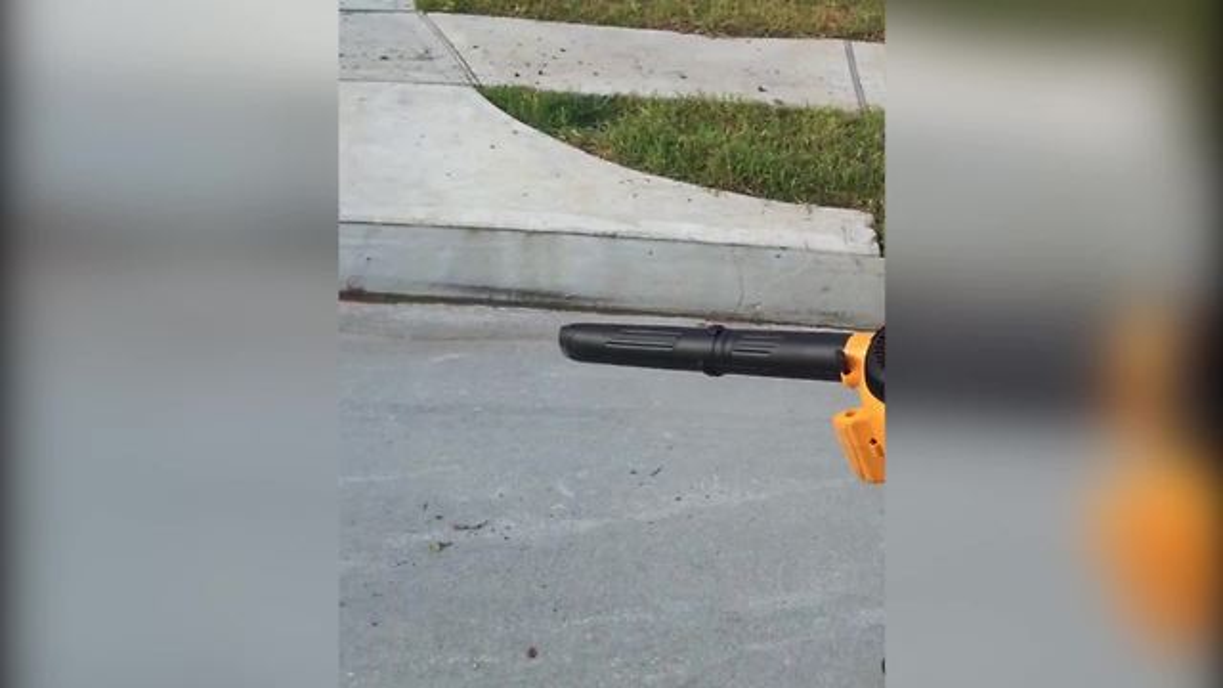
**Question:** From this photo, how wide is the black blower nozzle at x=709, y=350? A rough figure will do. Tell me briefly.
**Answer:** The breadth of the black blower nozzle at x=709, y=350 is about 7 cm.

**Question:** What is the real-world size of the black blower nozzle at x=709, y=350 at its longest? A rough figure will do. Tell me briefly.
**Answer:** Measured end to end, the black blower nozzle at x=709, y=350 is approximately 45 cm.

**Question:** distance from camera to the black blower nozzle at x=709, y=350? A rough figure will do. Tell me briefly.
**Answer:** From the lens, the black blower nozzle at x=709, y=350 is about 361 cm away.

